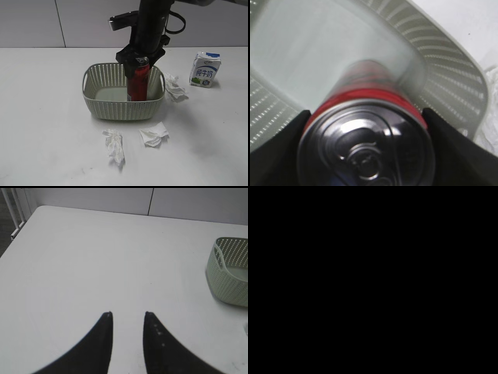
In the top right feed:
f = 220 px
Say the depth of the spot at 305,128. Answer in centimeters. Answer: 8.9 centimeters
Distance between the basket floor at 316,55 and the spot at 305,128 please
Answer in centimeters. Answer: 14.4 centimeters
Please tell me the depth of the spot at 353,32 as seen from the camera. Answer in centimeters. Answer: 21.2 centimeters
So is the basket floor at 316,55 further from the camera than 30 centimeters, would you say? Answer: no
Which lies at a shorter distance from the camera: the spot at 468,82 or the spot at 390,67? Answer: the spot at 468,82
